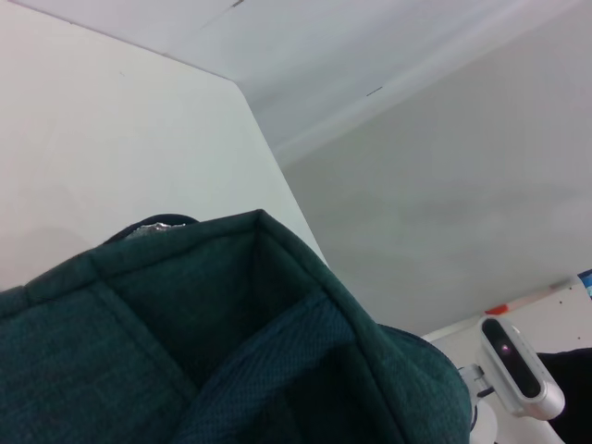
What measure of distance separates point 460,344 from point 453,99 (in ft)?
2.335

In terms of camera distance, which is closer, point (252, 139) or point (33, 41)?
point (33, 41)

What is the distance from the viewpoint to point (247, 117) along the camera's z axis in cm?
84.1

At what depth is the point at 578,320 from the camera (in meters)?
1.570

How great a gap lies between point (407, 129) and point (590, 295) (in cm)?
69.2

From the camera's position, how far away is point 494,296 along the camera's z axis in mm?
1642

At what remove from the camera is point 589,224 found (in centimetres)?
150.8

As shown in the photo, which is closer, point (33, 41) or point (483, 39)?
point (33, 41)

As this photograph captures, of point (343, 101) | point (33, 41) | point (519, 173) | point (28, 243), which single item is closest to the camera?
point (28, 243)

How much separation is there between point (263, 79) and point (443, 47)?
1.546 ft

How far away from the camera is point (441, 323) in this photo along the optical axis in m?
1.709

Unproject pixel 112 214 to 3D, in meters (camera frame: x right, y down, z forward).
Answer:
(-0.137, -0.008, 0.437)

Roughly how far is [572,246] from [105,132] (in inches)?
55.43

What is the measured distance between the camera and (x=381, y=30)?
2.941 ft

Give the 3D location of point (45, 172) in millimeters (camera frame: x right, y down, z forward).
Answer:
(-169, -36, 393)

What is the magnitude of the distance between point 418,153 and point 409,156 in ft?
0.085

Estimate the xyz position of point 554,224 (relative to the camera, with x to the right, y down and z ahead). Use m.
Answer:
(0.708, -0.001, 1.524)

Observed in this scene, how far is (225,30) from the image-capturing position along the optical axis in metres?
0.665

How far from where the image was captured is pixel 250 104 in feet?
3.166

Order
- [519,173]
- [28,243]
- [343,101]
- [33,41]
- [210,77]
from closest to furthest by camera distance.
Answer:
[28,243]
[33,41]
[210,77]
[343,101]
[519,173]

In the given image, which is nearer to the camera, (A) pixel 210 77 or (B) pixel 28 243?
(B) pixel 28 243

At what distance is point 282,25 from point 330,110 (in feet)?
1.730

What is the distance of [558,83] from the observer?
1.380m
